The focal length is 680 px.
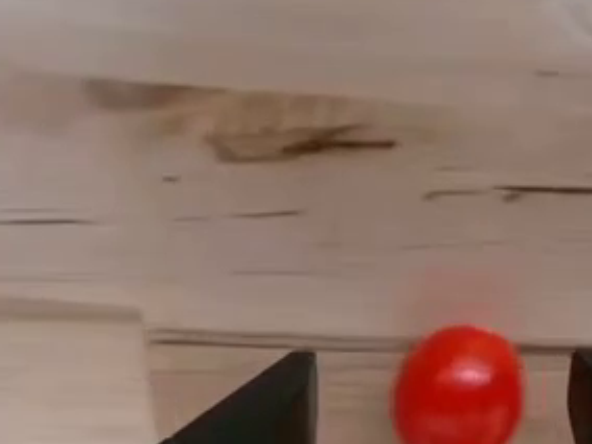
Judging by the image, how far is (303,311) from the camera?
0.415 ft

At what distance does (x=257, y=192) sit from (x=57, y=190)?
34mm

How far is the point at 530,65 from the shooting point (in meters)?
0.10

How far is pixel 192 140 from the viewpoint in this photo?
4.47 inches

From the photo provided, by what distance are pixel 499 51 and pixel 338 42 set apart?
2.4 centimetres

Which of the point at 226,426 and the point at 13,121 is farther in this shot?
the point at 13,121

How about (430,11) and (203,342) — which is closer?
(430,11)

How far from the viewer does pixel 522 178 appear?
0.11 metres

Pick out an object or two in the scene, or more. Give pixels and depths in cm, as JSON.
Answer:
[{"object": "small red fruit", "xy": [457, 392], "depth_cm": 11.5}]

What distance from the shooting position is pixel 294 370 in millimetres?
97

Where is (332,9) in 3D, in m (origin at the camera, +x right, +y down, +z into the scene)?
(0.006, -0.031, 0.099)

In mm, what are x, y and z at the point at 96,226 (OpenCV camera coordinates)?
(-34, 1, 123)

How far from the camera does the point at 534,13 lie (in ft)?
0.31

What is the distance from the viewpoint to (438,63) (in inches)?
3.96

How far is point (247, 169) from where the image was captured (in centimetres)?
11.5

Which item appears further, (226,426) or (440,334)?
(440,334)
